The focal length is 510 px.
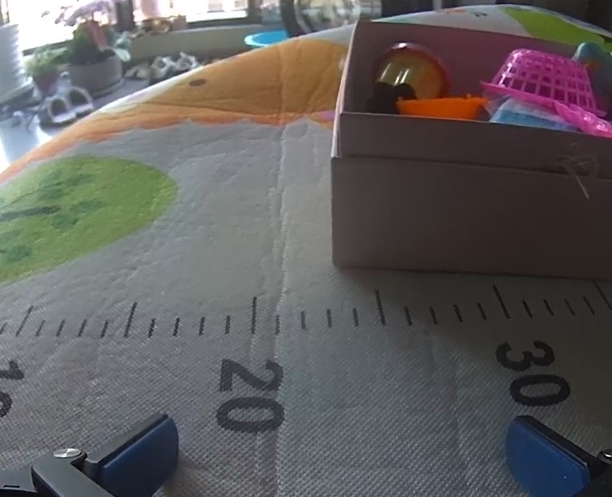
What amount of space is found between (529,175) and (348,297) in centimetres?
8.6

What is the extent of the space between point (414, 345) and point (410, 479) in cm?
5.5

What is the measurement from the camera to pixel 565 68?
0.27 meters

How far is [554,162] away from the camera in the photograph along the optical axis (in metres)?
0.17

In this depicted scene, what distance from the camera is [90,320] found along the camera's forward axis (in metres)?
0.20

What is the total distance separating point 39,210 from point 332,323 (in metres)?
0.20

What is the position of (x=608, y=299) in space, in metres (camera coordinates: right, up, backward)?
(0.132, -0.020, -0.195)

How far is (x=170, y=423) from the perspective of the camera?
131mm

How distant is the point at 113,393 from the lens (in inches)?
6.53

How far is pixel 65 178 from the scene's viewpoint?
310 millimetres

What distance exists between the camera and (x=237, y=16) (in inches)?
94.52

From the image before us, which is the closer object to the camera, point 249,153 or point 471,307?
point 471,307

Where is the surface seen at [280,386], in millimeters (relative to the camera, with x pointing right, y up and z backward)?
(-9, -46, -169)

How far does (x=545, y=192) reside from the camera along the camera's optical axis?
183 millimetres

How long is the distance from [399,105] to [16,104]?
98.41 inches

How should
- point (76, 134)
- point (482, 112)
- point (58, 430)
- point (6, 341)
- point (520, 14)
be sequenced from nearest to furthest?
point (58, 430) < point (6, 341) < point (482, 112) < point (76, 134) < point (520, 14)

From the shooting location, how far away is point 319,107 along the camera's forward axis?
1.245 ft

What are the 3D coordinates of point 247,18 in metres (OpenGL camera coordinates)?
(-0.306, 1.153, -2.379)

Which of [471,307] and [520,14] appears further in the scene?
[520,14]

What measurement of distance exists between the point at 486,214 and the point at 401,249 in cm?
3.8

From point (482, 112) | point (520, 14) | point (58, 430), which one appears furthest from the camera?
point (520, 14)

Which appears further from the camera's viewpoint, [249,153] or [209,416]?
[249,153]

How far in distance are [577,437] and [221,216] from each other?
0.19m
